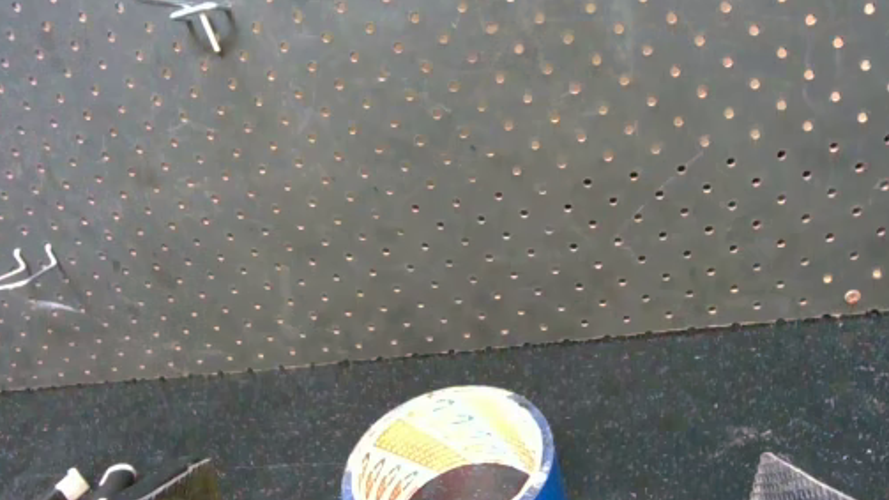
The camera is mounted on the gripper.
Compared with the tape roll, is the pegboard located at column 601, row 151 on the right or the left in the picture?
right
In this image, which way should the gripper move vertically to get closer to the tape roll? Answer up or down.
down
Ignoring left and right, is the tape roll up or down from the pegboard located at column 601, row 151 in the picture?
down
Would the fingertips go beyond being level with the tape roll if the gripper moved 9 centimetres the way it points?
no
